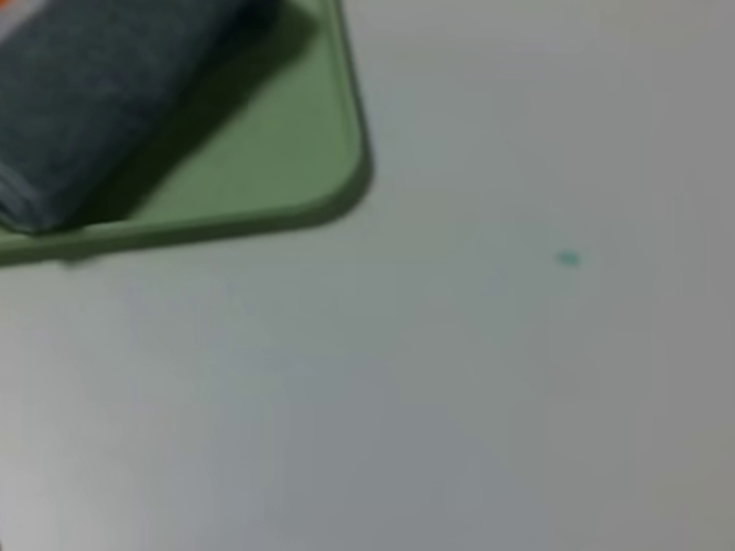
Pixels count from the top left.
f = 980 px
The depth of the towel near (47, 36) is fifteen inches.
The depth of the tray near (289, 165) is fifteen inches.
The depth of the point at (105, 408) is fourteen inches.
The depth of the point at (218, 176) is fifteen inches.
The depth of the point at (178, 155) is fifteen inches.
